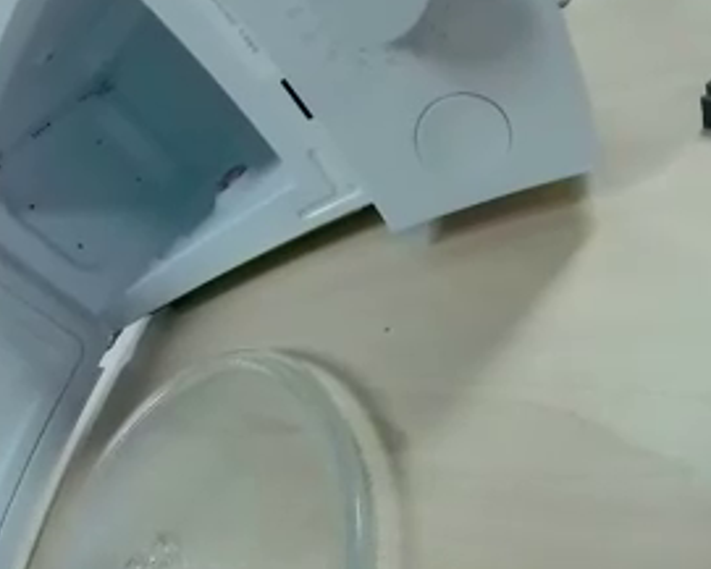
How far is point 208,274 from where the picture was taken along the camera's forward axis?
288mm

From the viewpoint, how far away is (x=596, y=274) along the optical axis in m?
0.132

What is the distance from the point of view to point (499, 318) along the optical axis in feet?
0.467

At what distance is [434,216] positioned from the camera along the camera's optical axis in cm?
17.9

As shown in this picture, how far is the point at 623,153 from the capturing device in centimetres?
17.1

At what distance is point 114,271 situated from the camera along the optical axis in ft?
1.290

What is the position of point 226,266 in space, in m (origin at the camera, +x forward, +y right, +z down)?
(0.280, -0.091, -0.015)

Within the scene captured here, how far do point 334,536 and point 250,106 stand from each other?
19.6 cm

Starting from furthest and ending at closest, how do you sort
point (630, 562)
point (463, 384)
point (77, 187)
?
point (77, 187) > point (463, 384) > point (630, 562)

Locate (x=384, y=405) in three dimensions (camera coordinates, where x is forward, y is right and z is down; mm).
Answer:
(142, 11, 45)

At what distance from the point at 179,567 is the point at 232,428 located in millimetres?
73

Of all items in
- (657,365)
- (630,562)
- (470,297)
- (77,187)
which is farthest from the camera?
(77,187)

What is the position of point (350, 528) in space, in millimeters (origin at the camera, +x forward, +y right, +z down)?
(111, -2, 79)

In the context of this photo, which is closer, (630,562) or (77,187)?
(630,562)

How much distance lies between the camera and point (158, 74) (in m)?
0.456

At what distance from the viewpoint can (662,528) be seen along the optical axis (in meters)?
0.066

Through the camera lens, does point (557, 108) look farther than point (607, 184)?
No

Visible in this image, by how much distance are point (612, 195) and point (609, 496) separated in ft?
0.416

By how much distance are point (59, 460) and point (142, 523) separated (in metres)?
0.196

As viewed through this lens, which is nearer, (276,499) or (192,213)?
(276,499)

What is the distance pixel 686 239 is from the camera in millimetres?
122

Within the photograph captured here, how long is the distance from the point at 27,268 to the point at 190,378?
0.764ft
